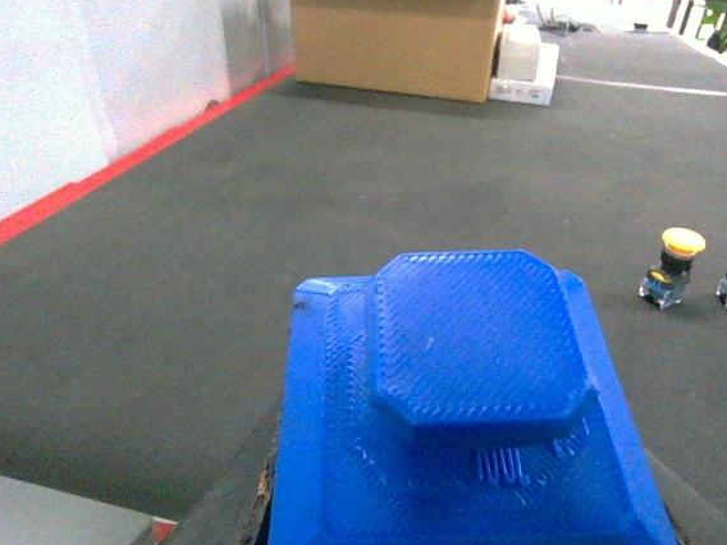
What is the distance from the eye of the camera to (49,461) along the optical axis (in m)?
0.394

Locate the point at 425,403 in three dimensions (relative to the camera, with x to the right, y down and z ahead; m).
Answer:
(0.007, 0.016, 0.060)

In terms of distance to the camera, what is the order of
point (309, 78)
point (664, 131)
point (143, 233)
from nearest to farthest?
point (143, 233) < point (664, 131) < point (309, 78)

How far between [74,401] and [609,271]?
556 millimetres

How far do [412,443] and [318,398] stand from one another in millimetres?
14

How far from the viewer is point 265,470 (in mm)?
68

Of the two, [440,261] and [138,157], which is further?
[138,157]

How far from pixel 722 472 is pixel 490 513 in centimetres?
41.4

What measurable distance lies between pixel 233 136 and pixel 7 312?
0.533 metres

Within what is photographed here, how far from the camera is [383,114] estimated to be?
1.085 meters

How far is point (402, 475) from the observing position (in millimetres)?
61

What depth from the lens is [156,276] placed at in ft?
1.891

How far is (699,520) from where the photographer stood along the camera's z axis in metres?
0.063

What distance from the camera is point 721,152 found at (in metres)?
0.954

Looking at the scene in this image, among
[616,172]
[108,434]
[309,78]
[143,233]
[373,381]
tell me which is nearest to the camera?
[373,381]

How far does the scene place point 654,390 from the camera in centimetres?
43.2

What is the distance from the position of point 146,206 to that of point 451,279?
2.359ft

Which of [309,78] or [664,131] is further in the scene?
[309,78]

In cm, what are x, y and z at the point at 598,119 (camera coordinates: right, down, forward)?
(51.3, -33.5, 110.8)

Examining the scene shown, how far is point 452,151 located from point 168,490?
71.9 cm

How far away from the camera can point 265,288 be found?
21.98 inches

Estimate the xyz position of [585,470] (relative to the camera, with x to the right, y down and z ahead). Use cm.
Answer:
(2.7, 2.4, 6.1)

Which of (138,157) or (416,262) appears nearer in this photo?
(416,262)
